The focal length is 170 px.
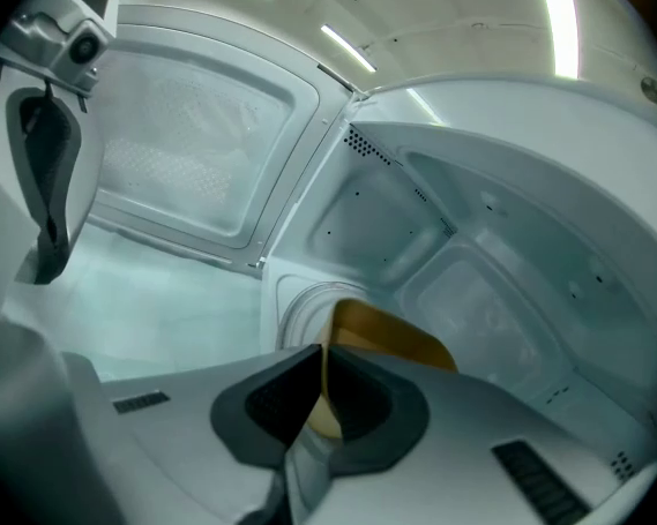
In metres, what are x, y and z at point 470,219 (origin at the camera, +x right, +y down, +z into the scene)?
(0.203, -0.059, 0.205)

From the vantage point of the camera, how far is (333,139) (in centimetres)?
14.3

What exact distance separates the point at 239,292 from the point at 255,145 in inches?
6.68

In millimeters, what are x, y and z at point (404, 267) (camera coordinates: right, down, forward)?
(140, 9, 307)

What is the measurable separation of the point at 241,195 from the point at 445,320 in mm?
342

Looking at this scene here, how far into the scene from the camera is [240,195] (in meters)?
0.166

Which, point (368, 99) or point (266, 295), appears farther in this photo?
point (266, 295)

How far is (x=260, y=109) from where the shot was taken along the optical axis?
116mm

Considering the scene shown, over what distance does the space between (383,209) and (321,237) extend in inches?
3.48

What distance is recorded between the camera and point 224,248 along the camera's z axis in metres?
0.200

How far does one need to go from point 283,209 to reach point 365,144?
0.109 metres

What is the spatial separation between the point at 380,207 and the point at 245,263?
7.61 inches

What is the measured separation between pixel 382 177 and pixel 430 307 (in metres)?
0.237

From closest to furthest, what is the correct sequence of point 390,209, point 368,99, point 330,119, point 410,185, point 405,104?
point 405,104 < point 368,99 < point 330,119 < point 410,185 < point 390,209

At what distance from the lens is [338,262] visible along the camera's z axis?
0.259 meters

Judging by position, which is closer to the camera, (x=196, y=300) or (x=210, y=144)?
(x=210, y=144)

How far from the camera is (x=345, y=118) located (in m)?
0.131

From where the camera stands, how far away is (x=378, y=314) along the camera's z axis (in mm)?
156

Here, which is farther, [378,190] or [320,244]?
[320,244]

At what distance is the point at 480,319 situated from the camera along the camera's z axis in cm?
20.7

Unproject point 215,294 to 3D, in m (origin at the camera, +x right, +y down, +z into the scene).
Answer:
(-0.133, 0.039, 0.182)

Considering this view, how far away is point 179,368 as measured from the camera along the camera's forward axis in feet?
0.357

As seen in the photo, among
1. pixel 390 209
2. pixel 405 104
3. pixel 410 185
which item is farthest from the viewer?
pixel 390 209
